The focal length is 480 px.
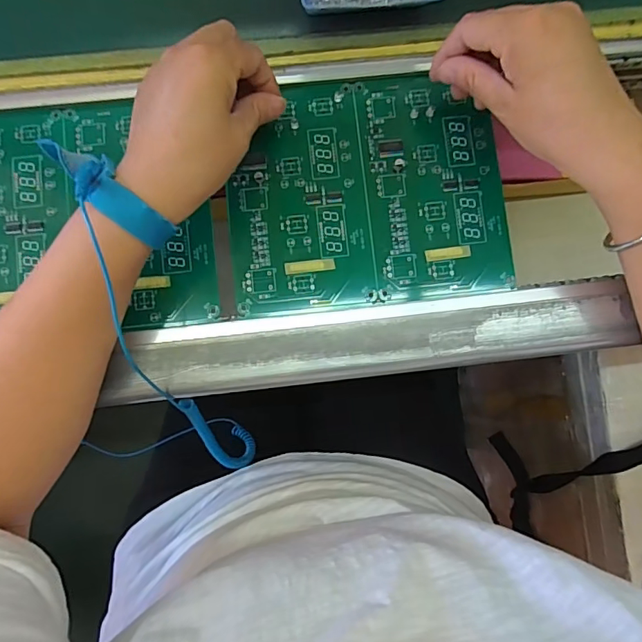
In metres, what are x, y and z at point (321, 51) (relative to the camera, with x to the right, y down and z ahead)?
(0.000, -0.203, 0.364)

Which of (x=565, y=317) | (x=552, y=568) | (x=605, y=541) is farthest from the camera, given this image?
(x=605, y=541)

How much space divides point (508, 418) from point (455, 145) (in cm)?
59.9

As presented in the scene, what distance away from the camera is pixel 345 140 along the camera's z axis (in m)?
0.36

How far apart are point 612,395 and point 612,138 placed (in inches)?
14.76

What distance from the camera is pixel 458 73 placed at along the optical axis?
1.056 ft

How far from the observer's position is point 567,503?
647 mm

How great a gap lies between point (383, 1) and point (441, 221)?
167 mm

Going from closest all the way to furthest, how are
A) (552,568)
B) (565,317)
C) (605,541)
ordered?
(552,568) → (565,317) → (605,541)

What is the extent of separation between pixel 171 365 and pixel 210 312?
1.80 inches

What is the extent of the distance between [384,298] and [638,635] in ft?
0.76

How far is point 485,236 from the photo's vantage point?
359 millimetres

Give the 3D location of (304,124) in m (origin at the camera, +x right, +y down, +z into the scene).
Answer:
(-0.013, -0.149, 0.366)

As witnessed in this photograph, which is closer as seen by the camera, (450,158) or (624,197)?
(624,197)

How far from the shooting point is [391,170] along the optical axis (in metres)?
0.36

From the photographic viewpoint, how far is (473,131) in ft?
1.22

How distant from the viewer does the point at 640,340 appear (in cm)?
33.9

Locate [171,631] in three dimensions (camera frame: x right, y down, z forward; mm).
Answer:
(-77, 160, 248)

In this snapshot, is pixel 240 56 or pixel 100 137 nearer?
pixel 240 56

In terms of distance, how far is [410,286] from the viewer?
1.157 ft

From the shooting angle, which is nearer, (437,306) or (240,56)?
(240,56)

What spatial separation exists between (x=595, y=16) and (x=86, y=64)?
394 mm

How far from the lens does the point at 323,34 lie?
1.196 feet
